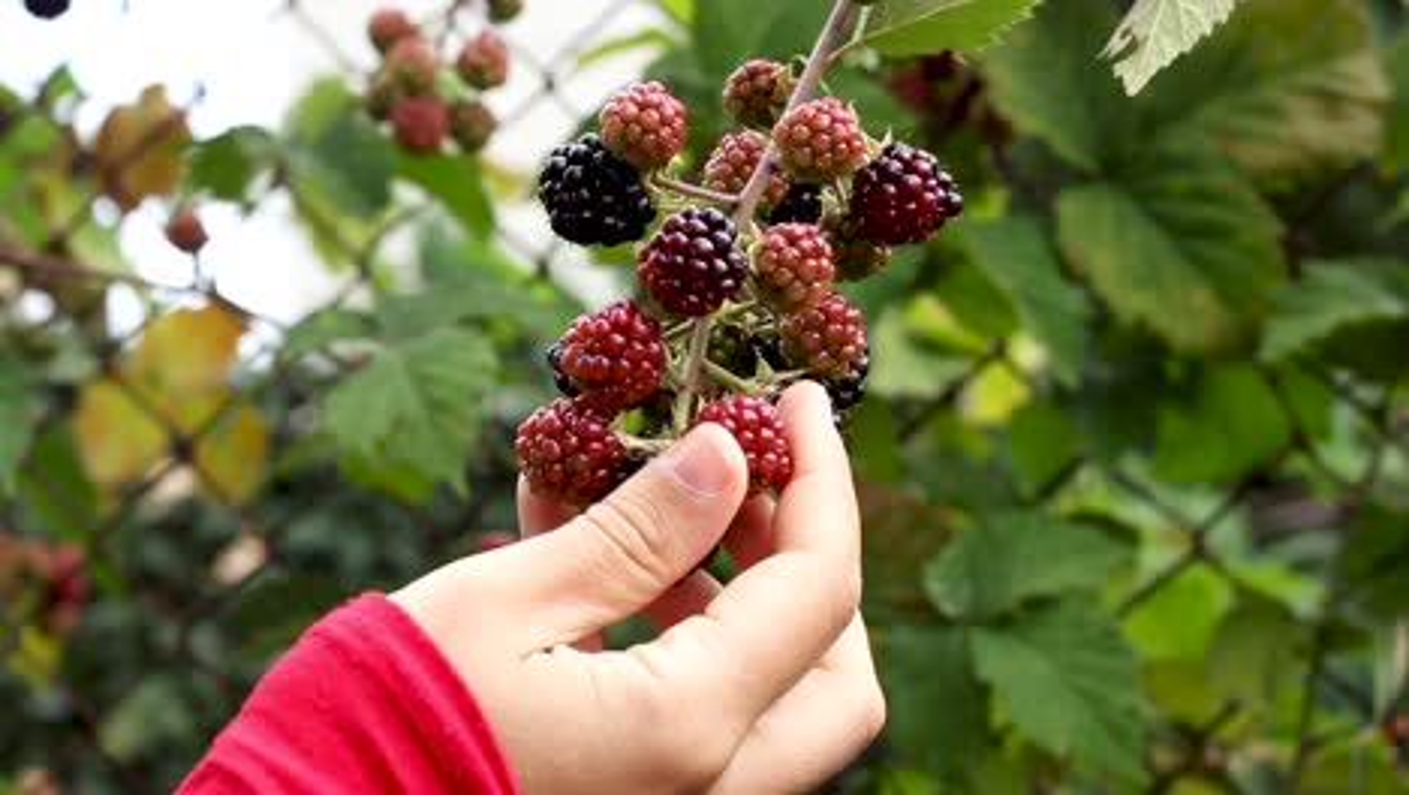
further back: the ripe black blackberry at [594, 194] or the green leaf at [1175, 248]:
The green leaf
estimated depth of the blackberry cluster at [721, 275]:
557 mm
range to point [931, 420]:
1104 mm
